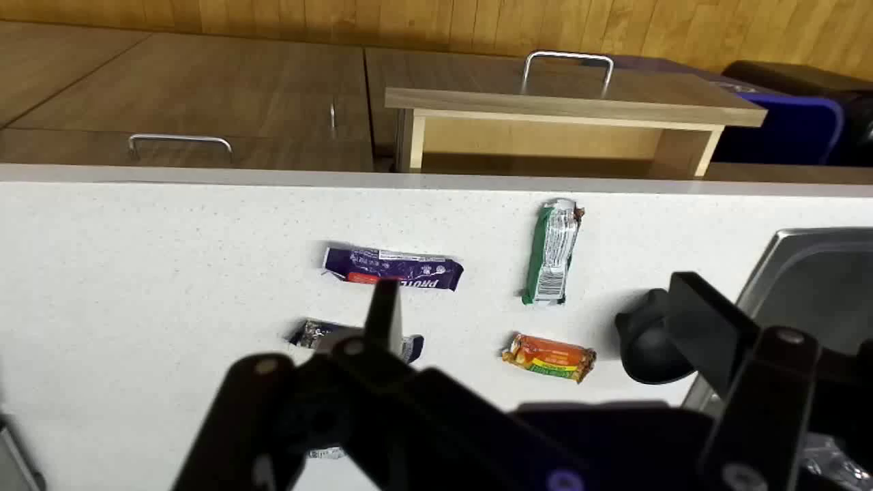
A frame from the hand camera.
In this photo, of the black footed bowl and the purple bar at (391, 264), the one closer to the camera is the purple bar.
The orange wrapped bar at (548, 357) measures 4.6cm across.
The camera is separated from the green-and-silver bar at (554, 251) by 53.5cm.
